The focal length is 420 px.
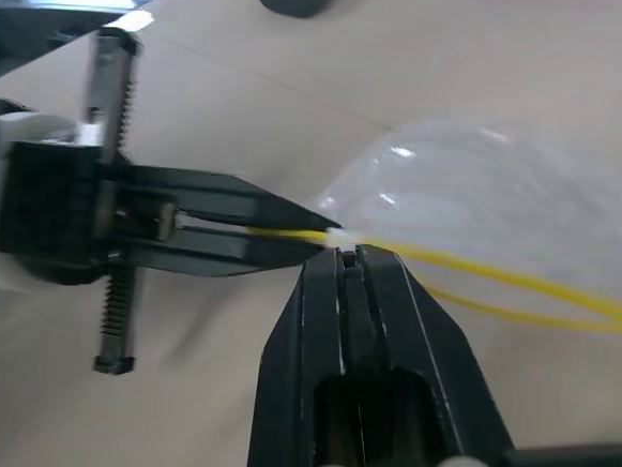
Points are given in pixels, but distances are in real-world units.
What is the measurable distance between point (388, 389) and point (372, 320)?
11 mm

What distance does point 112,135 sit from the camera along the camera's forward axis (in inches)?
5.64

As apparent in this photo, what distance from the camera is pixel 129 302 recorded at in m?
0.159

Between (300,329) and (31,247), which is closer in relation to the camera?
(300,329)

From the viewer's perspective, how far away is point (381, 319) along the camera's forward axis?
6.7 centimetres

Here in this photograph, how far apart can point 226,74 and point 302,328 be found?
0.360 metres

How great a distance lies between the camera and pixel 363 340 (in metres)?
0.067

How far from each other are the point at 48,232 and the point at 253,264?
2.64 inches

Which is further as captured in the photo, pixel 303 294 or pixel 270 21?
pixel 270 21

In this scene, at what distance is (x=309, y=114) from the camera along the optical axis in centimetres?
30.9

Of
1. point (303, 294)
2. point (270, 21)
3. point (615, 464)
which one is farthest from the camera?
point (270, 21)

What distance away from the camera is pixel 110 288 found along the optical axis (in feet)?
0.516

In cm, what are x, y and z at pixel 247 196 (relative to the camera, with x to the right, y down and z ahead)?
(-2.2, -1.3, 14.6)

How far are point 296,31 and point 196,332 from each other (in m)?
0.327

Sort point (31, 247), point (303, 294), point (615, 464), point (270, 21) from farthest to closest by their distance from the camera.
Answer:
1. point (270, 21)
2. point (31, 247)
3. point (303, 294)
4. point (615, 464)

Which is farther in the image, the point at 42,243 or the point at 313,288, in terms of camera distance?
the point at 42,243

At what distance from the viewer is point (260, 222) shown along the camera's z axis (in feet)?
0.479

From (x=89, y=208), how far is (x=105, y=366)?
0.216 feet

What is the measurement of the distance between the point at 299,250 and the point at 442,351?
8.7 centimetres

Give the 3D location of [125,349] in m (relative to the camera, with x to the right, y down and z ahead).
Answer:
(-0.072, 0.045, 0.165)

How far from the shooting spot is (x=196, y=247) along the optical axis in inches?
5.94

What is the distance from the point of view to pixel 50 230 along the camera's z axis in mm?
137

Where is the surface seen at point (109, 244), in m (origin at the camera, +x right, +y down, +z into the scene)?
(-0.071, 0.004, 0.149)
